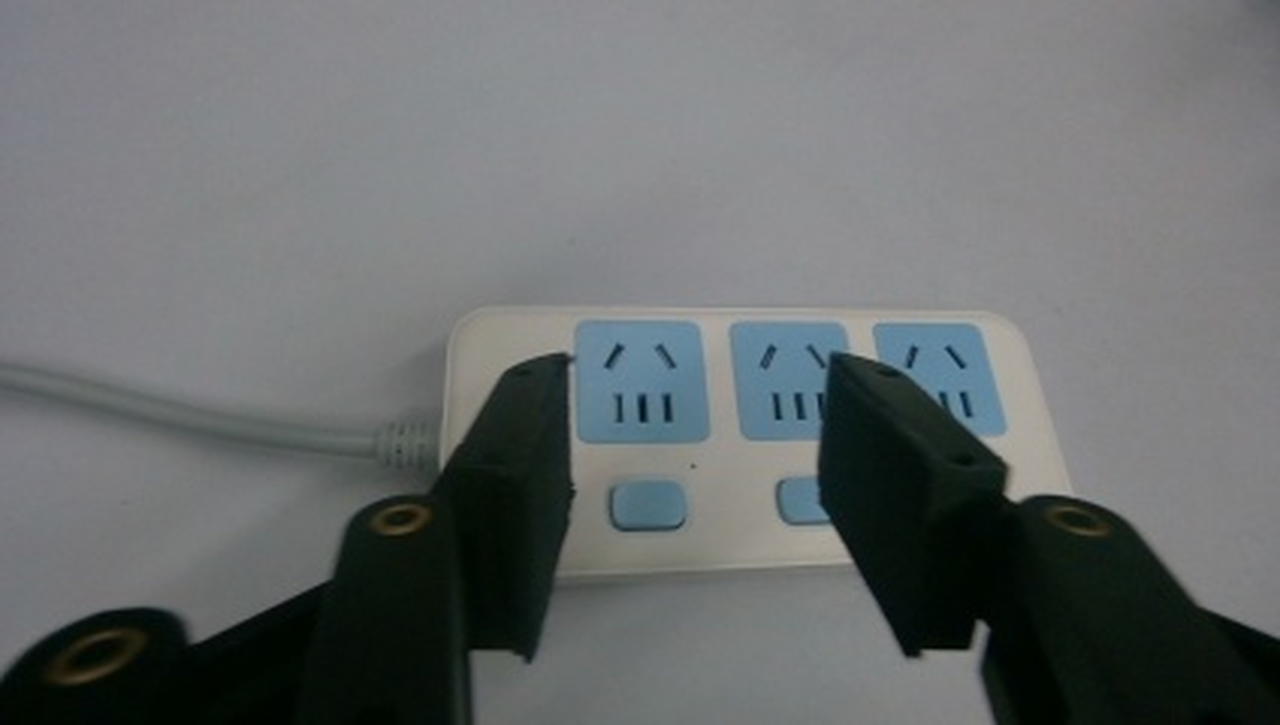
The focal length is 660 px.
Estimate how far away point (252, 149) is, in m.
0.222
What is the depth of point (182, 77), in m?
0.230
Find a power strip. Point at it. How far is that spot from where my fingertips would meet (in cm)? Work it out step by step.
Where the fingertips would meet: at (696, 406), depth: about 11.4 cm
Power strip: at (695, 406), depth: about 17.2 cm
Forward = object depth - fingertip depth = 17.2 - 11.4 = 5.8 cm
Right of the fingertips: about 0.5 cm
Down from the fingertips: about 0.4 cm
Distance = sqrt(forward^2 + right^2 + down^2) = sqrt(5.8^2 + 0.5^2 + 0.4^2) = 5.8 cm
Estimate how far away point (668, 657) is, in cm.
17.7
